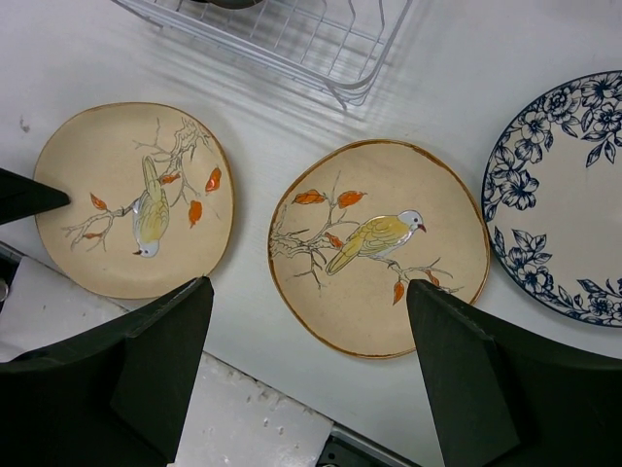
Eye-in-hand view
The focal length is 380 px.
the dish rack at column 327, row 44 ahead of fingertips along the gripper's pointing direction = 31.6 cm
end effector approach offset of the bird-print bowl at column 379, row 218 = 16.8 cm
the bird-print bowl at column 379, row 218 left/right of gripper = Right
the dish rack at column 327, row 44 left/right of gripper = Right
